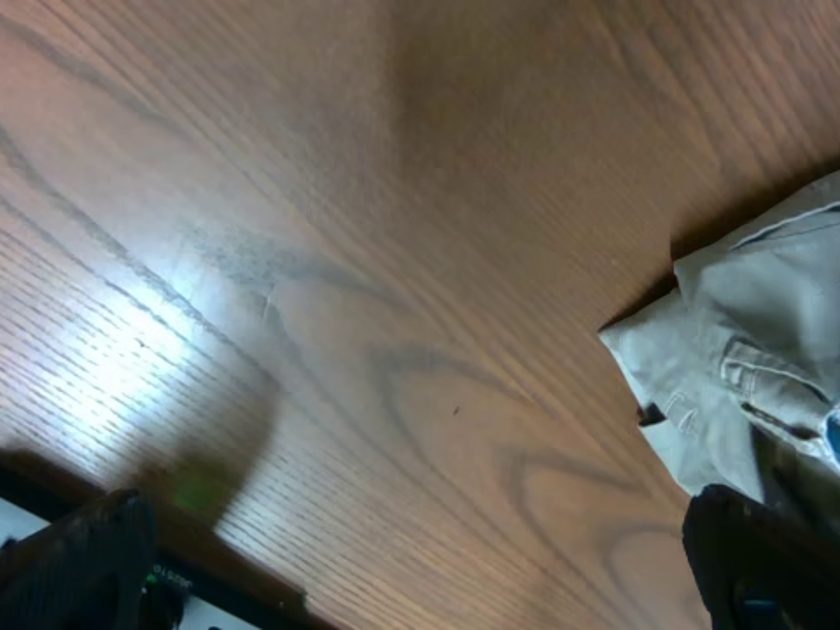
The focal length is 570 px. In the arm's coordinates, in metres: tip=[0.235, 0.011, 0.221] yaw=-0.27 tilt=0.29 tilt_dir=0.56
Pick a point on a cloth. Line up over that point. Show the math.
Cloth: pixel (805, 347)
Spot straight below the gripper: (338, 276)
Error right in the picture ≈ 0.237 m
Error up in the picture ≈ -0.031 m
Picture right, in the arm's axes = (cos(yaw), sin(yaw)) = (cos(-0.27), sin(-0.27)) = (0.964, -0.267)
Picture up, in the arm's axes = (-sin(yaw), cos(yaw)) = (0.267, 0.964)
Move = error right × picture right + error up × picture up = 0.237 × (0.964, -0.267) + (-0.031) × (0.267, 0.964) = (0.220, -0.093) m
Target = tip + move = (0.235, 0.011) + (0.220, -0.093) = (0.455, -0.082) m
Distance to move = √(0.220² + (-0.093)²) = 0.239 m
Lined up before the move (within 0.02 m)? 0.239 ≥ 0.02, so no
